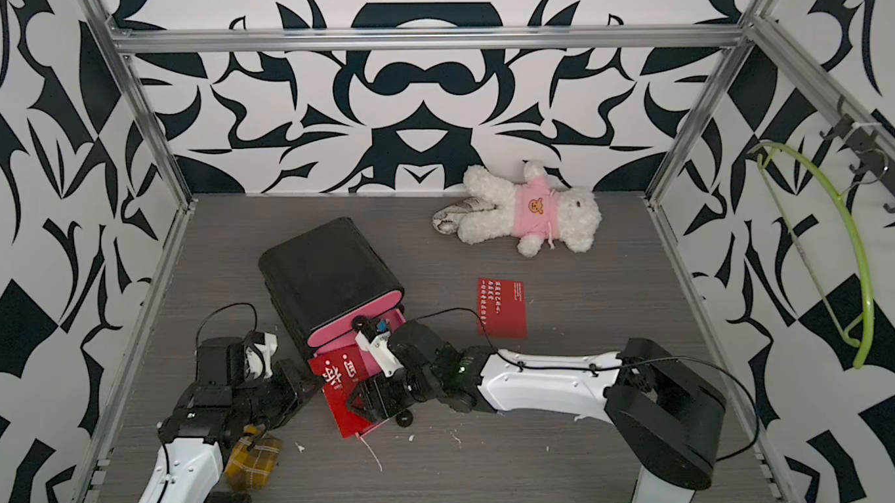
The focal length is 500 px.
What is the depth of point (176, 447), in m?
0.562
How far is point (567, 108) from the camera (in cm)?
109.2
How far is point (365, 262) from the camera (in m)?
0.892
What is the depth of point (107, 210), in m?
0.975
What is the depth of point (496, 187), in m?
1.117
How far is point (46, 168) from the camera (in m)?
0.797
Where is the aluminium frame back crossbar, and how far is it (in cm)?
(121, 37), 93.0 cm
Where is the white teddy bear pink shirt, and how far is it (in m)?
(540, 210), 1.093 m
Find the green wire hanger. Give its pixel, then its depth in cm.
(851, 340), 70.1 cm
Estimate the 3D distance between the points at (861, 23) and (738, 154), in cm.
29.3
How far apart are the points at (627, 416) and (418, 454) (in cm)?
47.0
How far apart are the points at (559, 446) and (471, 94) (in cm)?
71.0
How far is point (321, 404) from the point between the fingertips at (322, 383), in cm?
3.5
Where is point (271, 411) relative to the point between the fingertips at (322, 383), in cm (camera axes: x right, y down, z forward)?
-5.7, 1.1, -10.7
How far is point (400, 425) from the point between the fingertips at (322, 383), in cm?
15.1
